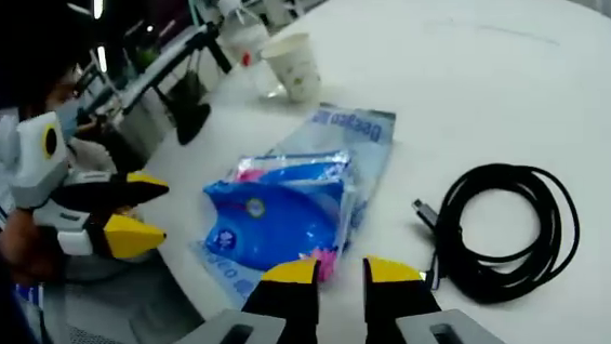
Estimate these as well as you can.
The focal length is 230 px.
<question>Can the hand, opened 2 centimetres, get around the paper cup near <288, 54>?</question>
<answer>No</answer>
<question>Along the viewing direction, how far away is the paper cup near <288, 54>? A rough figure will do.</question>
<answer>25 centimetres</answer>
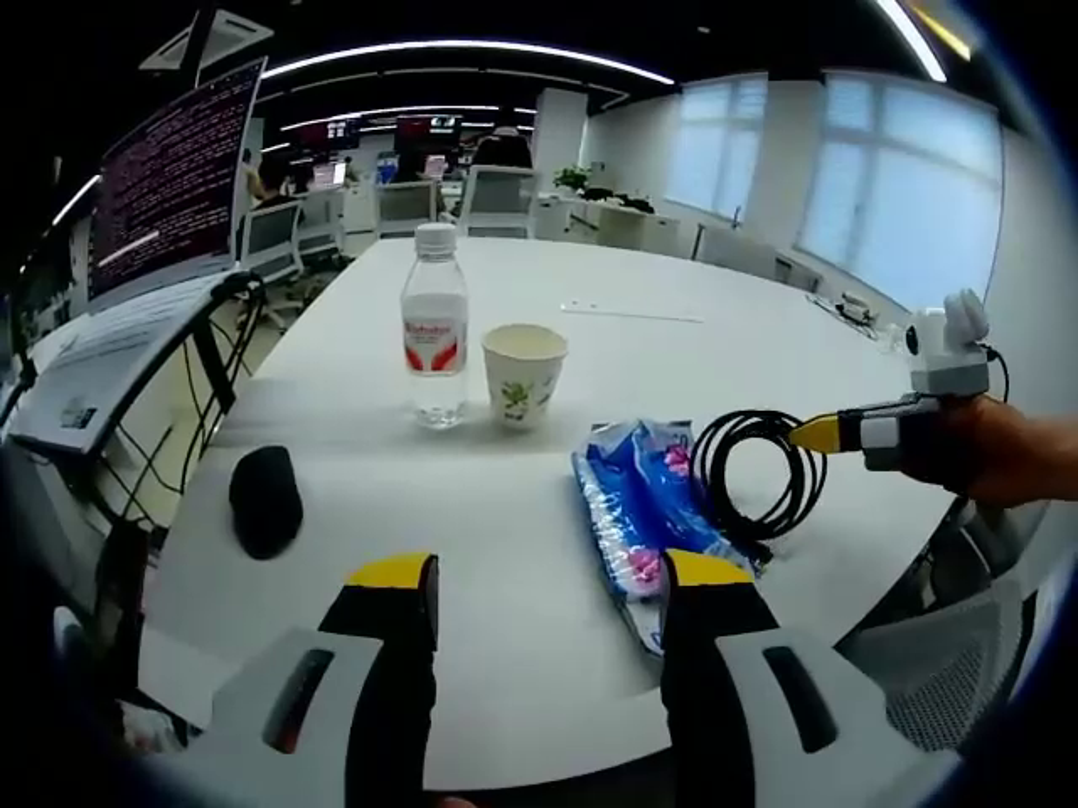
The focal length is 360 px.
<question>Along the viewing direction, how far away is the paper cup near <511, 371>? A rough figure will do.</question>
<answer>29 centimetres</answer>
